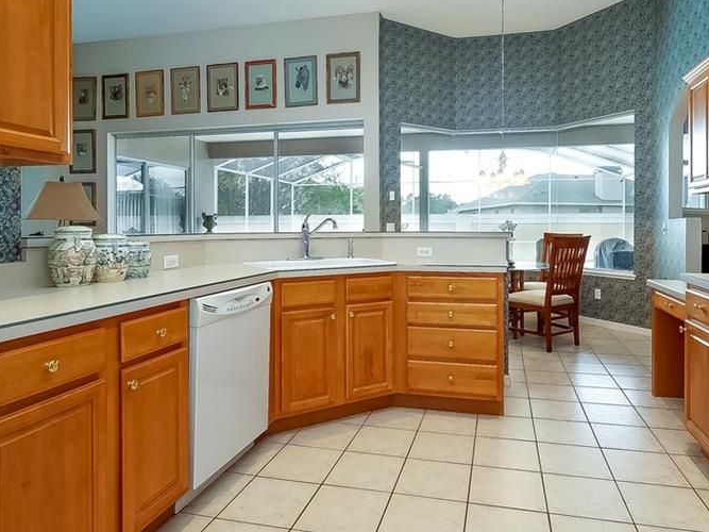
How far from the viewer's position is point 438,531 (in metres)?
1.75

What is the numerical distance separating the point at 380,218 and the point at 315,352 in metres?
2.13

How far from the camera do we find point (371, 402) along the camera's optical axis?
2.96m

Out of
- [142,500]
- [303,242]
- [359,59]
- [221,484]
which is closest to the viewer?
[142,500]

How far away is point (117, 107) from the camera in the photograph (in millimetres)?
5245

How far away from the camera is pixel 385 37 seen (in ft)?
15.2

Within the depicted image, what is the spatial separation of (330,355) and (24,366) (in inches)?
64.3

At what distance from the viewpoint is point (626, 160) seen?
5.21 m

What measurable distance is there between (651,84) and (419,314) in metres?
3.74

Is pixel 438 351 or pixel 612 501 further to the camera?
pixel 438 351

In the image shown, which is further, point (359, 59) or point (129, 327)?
point (359, 59)

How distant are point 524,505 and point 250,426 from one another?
130 centimetres

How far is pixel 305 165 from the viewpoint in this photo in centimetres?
504

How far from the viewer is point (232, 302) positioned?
84.6 inches

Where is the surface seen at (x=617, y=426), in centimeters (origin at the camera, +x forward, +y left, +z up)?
(258, -153, -93)

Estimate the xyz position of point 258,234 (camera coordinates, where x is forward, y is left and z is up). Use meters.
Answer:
(3.40, 0.66, 0.23)

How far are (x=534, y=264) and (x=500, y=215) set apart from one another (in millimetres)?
815

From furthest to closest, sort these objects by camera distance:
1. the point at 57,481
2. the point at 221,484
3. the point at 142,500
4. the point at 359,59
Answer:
the point at 359,59
the point at 221,484
the point at 142,500
the point at 57,481

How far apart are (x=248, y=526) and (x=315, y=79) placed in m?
3.89

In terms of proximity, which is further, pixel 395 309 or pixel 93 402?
pixel 395 309

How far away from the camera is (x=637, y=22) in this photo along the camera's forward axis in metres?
4.40

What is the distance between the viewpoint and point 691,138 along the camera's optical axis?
2708 millimetres

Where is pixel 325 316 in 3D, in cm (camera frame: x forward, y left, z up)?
(271, 15, -29)
